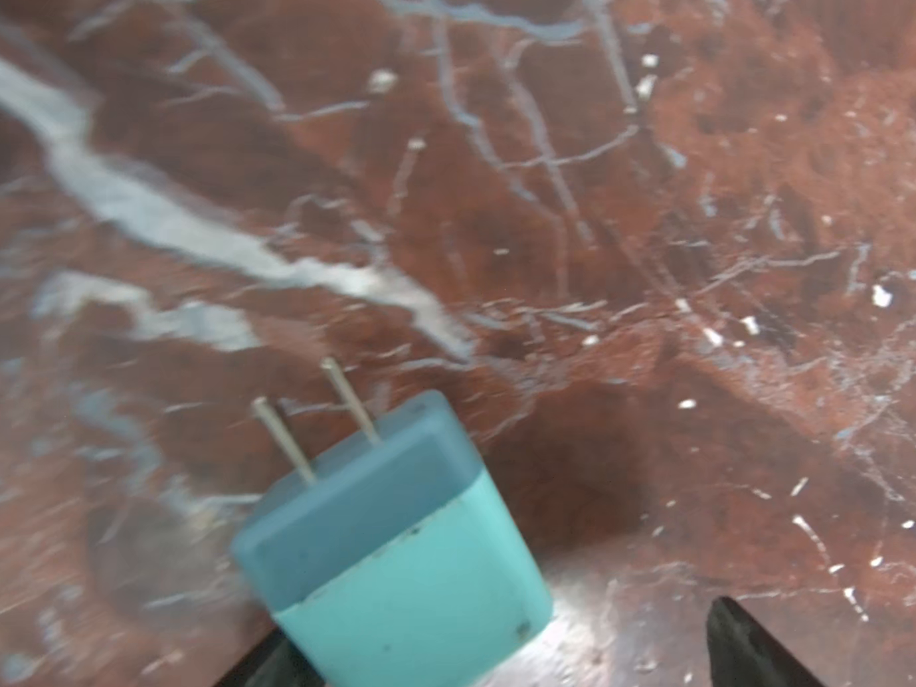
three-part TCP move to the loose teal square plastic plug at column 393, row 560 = left 20 millimeters, up 27 millimeters, back 7 millimeters
